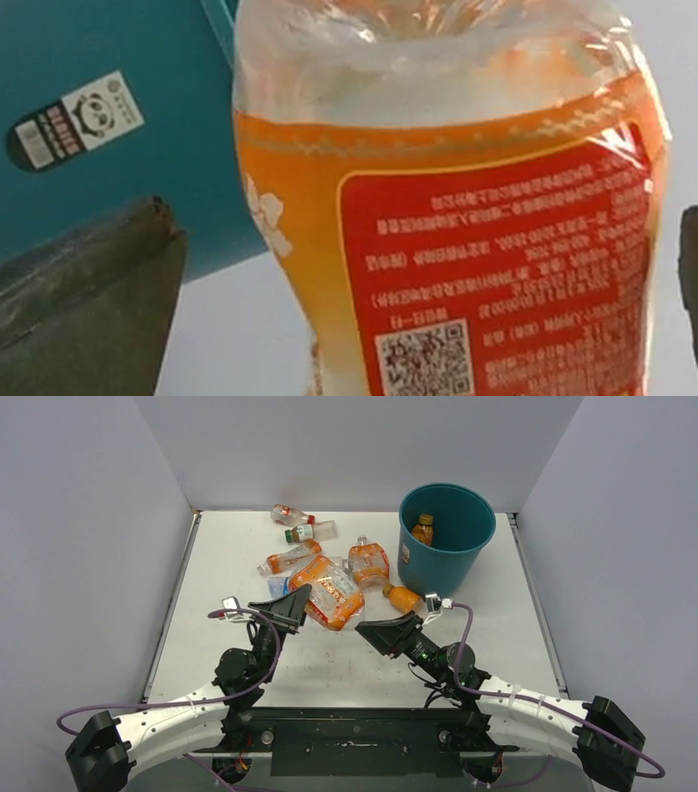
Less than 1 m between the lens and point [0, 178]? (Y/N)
Y
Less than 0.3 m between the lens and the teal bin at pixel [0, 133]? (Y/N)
N
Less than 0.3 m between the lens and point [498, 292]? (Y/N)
Y
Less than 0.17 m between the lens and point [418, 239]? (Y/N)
Y
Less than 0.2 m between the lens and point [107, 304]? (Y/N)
Y
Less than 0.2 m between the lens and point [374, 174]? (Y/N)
Y
